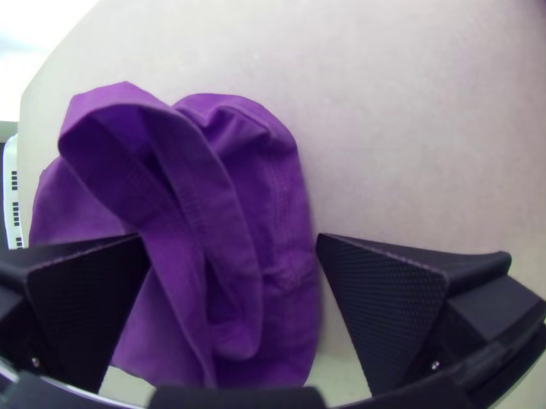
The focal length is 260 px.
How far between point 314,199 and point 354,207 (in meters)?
0.020

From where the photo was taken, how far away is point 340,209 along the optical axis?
0.122 m

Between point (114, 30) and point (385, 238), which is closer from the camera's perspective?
point (385, 238)

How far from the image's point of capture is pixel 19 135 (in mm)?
396

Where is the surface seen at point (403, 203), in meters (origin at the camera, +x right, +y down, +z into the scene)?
(0.060, 0.001, 0.109)

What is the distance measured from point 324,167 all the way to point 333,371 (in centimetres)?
12.1

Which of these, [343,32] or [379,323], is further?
[343,32]

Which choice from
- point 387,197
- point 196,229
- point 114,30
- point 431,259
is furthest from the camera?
point 114,30

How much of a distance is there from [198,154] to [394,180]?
0.279 feet

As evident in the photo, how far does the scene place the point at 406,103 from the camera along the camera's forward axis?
0.102 meters

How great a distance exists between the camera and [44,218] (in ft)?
0.402

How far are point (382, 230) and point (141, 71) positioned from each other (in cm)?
20.1

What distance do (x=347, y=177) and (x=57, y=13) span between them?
20.41 inches

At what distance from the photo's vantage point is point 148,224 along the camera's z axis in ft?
0.285

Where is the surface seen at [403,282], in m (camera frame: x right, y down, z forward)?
(0.034, 0.021, 0.059)

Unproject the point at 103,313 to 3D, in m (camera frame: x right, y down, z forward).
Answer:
(-0.050, 0.036, 0.062)

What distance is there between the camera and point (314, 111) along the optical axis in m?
0.120

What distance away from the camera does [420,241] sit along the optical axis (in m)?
0.107

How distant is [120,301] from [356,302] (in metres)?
0.079

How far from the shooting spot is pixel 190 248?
9.1cm

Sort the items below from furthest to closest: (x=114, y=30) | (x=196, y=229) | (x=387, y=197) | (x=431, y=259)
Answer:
1. (x=114, y=30)
2. (x=387, y=197)
3. (x=196, y=229)
4. (x=431, y=259)

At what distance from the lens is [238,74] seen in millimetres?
134
